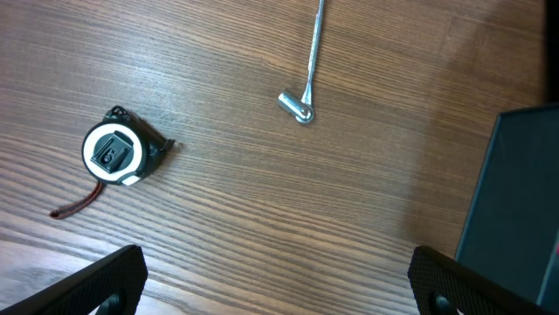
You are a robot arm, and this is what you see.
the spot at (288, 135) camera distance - 0.265 m
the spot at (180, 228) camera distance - 0.262 m
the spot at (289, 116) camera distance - 0.264 m
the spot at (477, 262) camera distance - 0.249 m
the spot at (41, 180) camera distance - 0.252 m
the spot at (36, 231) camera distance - 0.254 m
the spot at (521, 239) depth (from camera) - 0.218 m
